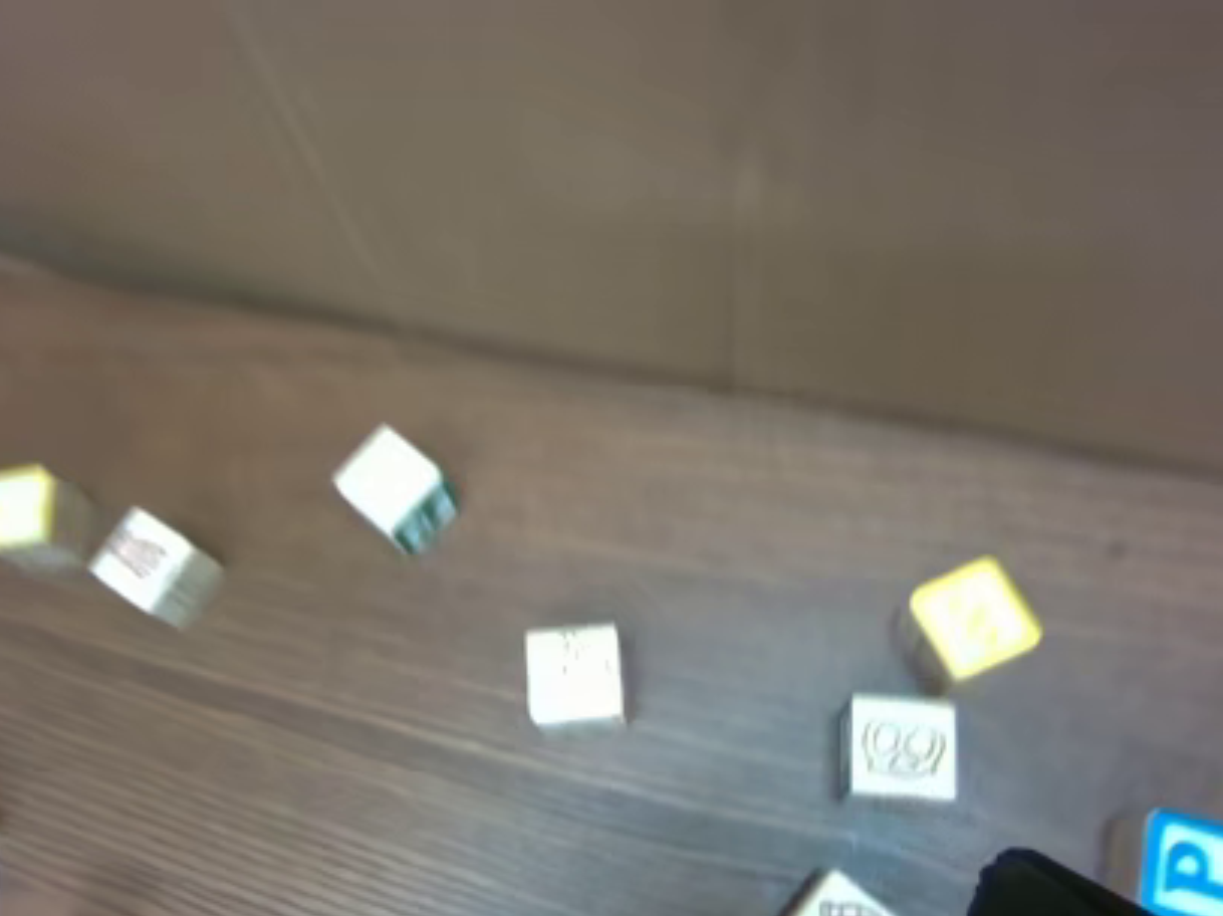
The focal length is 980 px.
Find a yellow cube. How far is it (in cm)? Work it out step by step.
Pixel: (974, 628)
Opposite edges: (913, 647), (1019, 597)
Span in the image = √((1019 − 913)² + (647 − 597)²) = 117 px
Real span ≈ 3.5 cm
Distance = focal length × real span / span in the image = 980 × 3.5 / 117 = 29.3 cm
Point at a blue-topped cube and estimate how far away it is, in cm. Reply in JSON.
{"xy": [1209, 860], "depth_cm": 26.5}
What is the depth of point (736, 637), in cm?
34.6
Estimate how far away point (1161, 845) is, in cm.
26.9
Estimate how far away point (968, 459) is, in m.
0.351
